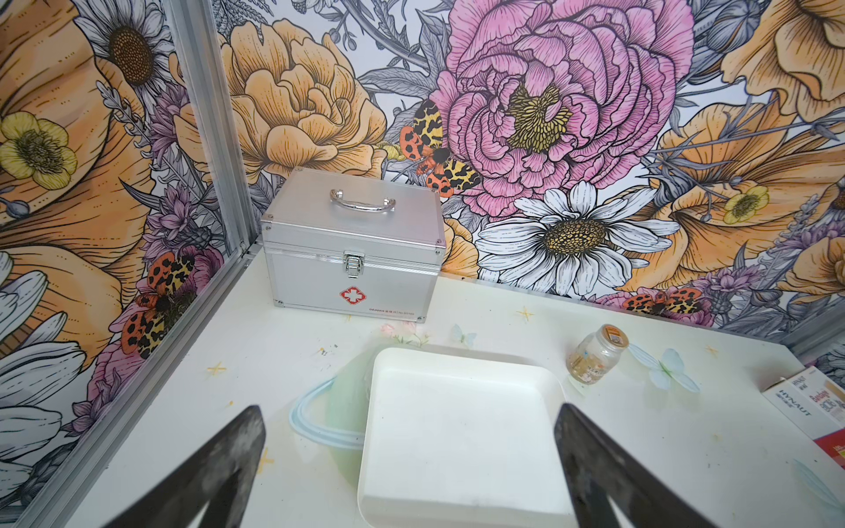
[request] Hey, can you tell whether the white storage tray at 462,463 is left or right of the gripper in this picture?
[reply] Right
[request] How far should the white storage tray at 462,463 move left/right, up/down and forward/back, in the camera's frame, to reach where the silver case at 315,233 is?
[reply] Left: 19.4 centimetres; up: 27.0 centimetres; forward: 3.1 centimetres
